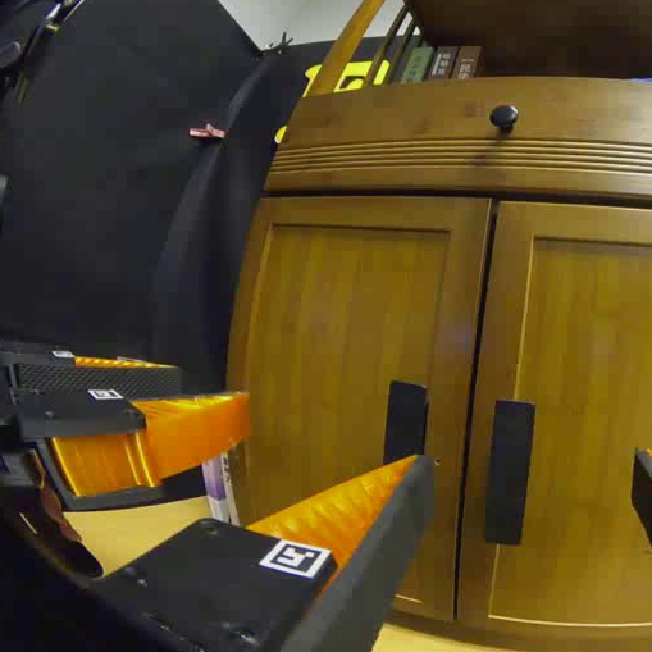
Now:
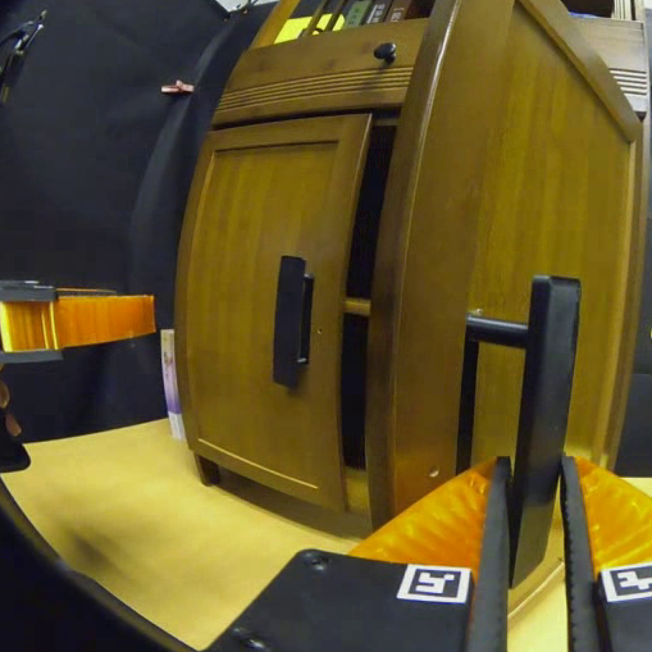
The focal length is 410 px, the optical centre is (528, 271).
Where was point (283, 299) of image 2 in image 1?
[394, 425]
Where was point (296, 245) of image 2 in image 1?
[399, 357]
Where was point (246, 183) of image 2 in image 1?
[319, 272]
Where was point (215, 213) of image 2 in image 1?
[278, 304]
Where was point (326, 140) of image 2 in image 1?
[431, 228]
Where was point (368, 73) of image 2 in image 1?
[479, 143]
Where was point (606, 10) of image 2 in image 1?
out of view
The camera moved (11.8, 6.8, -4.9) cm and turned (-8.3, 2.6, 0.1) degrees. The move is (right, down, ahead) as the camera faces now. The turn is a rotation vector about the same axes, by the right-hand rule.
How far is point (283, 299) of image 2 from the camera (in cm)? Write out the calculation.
In image 1: (394, 425)
Lens distortion: too large to triangulate
Estimated depth ≈ 34.1 cm
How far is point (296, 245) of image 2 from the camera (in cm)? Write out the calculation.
In image 1: (399, 357)
Lens distortion: too large to triangulate
Estimated depth ≈ 37.8 cm
